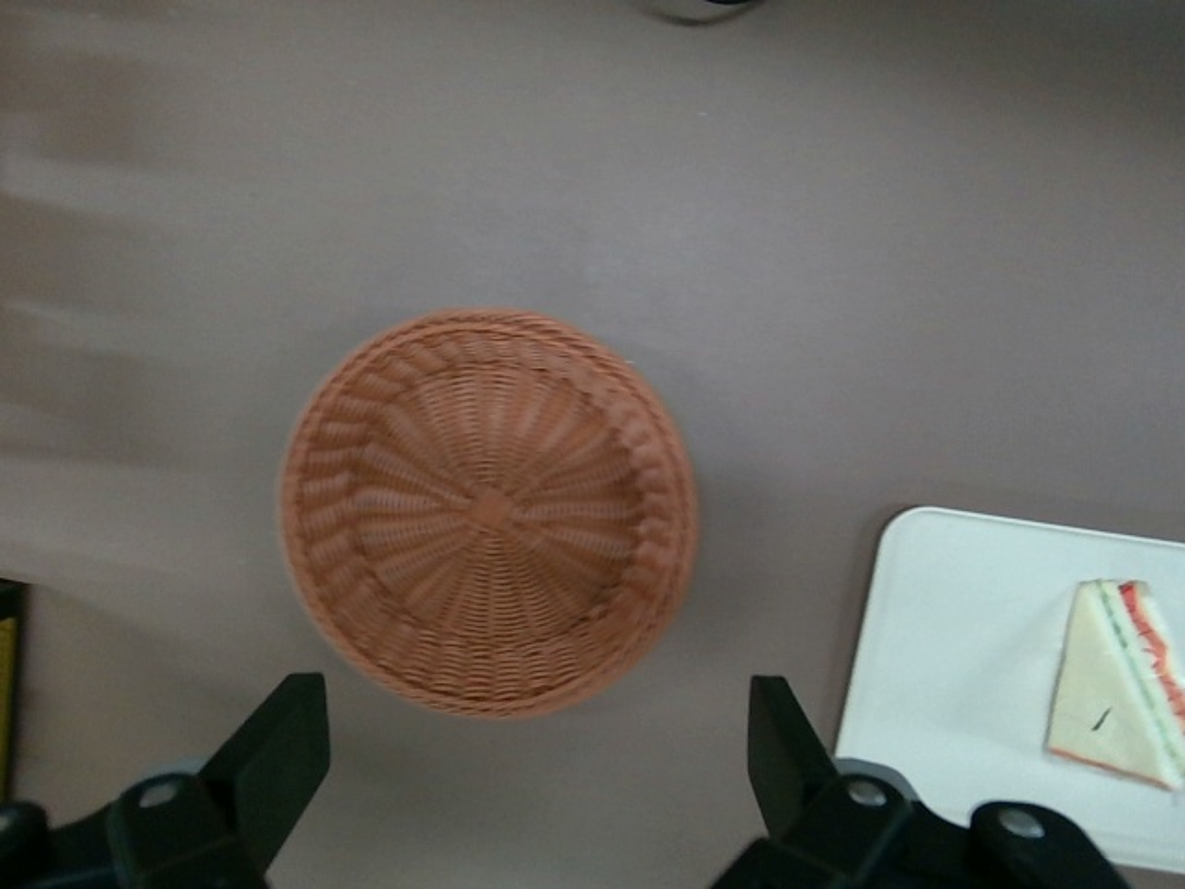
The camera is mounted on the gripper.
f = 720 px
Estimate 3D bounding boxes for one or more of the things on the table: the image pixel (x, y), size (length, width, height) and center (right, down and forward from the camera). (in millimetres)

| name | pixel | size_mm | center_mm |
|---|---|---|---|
| brown wicker basket | [486, 512] | [285, 282, 61] | [-74, 52, 525] |

